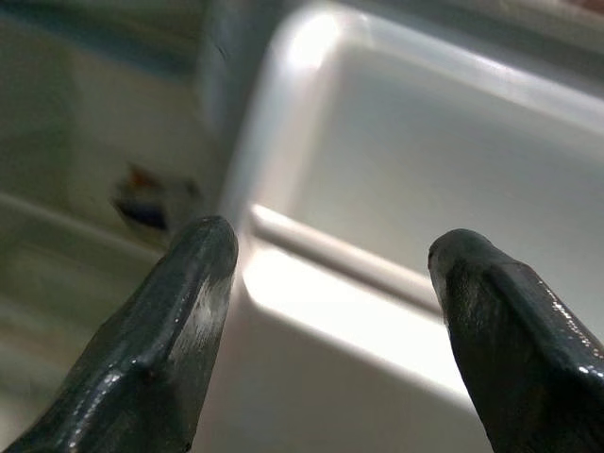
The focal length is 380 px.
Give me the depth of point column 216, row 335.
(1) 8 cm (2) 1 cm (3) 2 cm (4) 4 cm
1
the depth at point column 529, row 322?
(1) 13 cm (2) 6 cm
2
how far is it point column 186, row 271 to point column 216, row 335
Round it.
2 cm
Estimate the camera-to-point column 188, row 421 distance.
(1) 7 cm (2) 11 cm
1
